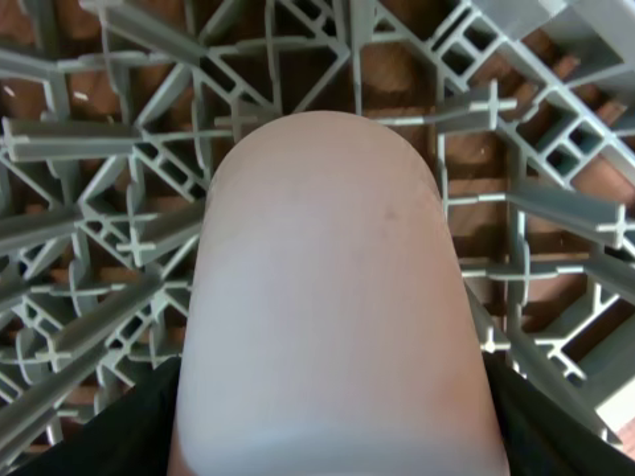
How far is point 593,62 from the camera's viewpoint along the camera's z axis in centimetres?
17.8

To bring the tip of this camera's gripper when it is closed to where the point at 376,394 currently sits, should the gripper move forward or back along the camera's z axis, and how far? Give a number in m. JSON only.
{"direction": "back", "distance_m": 0.023}

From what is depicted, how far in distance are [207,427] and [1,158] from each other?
0.694 ft

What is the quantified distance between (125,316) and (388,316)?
14.8 cm

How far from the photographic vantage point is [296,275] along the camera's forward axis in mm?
85

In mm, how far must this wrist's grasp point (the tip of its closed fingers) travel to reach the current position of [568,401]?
129

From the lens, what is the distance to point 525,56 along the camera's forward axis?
18.5cm

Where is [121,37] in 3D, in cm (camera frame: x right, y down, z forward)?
(-9.3, -9.5, 20.3)

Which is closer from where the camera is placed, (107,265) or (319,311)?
(319,311)

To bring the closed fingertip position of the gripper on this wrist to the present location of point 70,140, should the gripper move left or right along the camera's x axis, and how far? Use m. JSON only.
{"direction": "left", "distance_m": 0.097}

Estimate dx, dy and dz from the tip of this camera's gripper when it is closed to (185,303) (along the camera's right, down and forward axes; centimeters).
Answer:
(-7.0, 0.0, 13.3)

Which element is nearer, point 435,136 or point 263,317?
point 263,317

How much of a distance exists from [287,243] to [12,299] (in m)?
0.20

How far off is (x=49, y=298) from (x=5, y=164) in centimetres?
7.4

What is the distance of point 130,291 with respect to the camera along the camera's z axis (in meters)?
0.20

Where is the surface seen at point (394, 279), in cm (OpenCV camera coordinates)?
(1.5, 0.8, 8.5)

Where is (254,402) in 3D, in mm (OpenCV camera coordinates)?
(-11, 28, 72)

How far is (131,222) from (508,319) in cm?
19.8

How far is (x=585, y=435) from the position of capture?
0.07 meters

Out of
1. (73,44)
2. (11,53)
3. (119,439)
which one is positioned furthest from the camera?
(73,44)

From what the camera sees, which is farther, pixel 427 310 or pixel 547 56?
pixel 547 56

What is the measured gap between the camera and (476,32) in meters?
0.19

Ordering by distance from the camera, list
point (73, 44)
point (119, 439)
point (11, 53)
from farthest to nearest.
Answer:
point (73, 44) → point (11, 53) → point (119, 439)

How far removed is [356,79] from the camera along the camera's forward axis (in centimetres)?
20.0

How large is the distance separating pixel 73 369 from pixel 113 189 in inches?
3.67

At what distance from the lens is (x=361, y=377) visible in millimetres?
74

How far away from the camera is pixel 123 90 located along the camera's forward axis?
0.21m
